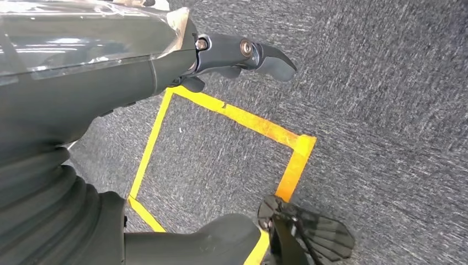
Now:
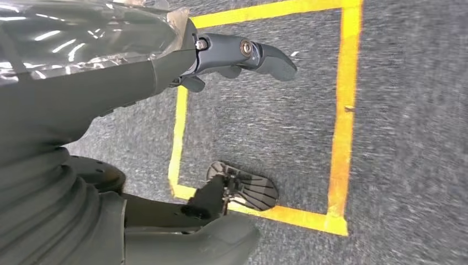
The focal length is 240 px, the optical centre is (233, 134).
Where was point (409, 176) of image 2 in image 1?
out of view
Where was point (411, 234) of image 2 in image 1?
out of view
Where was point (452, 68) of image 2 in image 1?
out of view
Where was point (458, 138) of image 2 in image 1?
out of view
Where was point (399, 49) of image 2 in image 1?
out of view
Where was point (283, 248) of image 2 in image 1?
out of view
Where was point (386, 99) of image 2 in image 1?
out of view
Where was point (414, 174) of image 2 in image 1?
out of view
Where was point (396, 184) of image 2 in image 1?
out of view
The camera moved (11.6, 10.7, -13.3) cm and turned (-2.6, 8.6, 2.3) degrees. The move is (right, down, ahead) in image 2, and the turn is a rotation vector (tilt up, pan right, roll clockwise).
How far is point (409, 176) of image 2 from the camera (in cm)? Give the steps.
Same point in image 1: out of view, so can't triangulate
Estimated depth ≈ 64.9 cm
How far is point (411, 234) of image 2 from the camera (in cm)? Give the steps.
Same point in image 1: out of view, so can't triangulate
Estimated depth ≈ 64.6 cm
